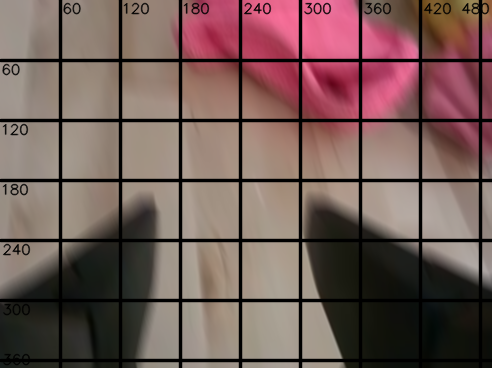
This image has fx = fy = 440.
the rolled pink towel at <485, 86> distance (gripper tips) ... 12 inches
